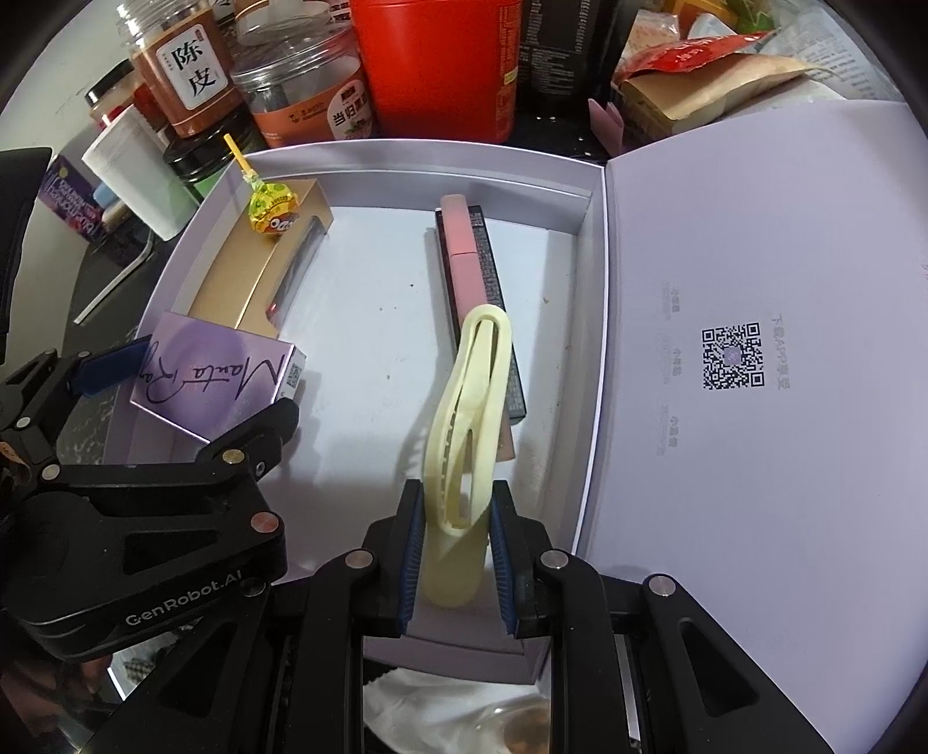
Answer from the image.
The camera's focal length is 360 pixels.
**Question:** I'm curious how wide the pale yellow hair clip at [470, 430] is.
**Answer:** around 2.4 cm

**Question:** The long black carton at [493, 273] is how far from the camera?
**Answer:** around 16.1 cm

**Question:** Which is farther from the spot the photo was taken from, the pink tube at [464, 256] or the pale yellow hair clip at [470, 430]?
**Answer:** the pink tube

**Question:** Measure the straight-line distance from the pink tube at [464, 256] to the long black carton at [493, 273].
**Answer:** around 1.7 cm

